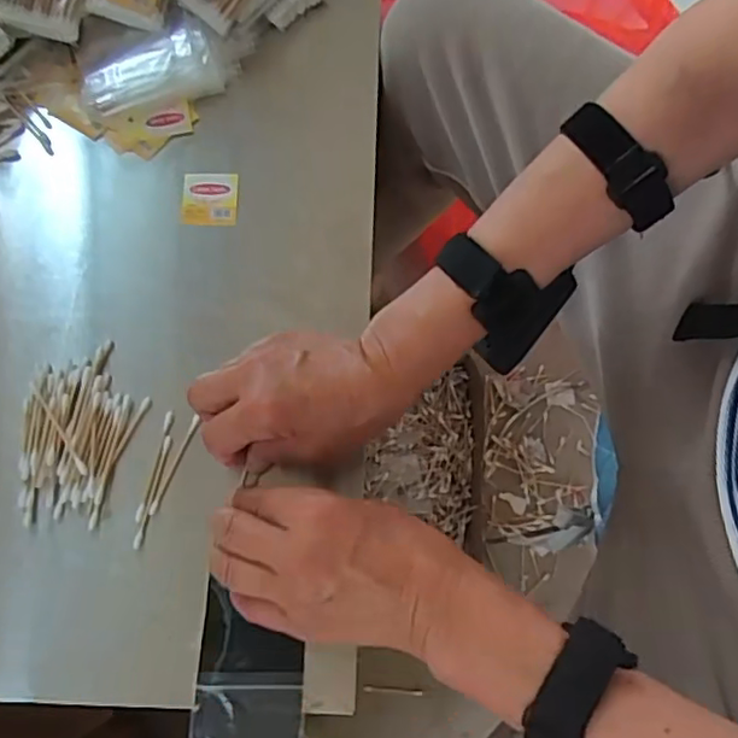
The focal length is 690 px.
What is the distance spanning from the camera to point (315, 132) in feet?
1.781

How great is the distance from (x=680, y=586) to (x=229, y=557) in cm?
23.9

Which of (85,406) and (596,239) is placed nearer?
(596,239)

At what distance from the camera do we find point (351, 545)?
0.341 meters

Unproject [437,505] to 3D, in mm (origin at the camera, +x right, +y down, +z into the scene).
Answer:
(84, 169, 849)

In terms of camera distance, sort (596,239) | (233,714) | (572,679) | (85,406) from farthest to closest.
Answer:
(85,406) > (233,714) > (596,239) > (572,679)

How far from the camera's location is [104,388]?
0.452 meters

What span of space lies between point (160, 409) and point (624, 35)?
28.68 inches

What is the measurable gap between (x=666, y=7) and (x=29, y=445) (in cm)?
86.5

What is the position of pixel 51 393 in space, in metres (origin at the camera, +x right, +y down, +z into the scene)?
(-0.207, 0.016, 0.448)

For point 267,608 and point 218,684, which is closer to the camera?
point 267,608

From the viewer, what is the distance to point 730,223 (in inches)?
16.43

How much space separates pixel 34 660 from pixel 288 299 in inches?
10.77

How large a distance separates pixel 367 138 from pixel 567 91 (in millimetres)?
155

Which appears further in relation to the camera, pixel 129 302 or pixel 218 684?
pixel 129 302

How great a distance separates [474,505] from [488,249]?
1.853 feet

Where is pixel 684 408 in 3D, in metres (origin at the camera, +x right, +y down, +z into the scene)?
(0.177, 0.022, 0.385)

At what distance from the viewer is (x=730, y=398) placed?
366mm

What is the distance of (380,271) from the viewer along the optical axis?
87.9cm

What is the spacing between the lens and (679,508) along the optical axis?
37.5cm

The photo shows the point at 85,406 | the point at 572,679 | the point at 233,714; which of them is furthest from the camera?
the point at 85,406

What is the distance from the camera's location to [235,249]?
48.8 cm

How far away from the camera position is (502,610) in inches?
12.68
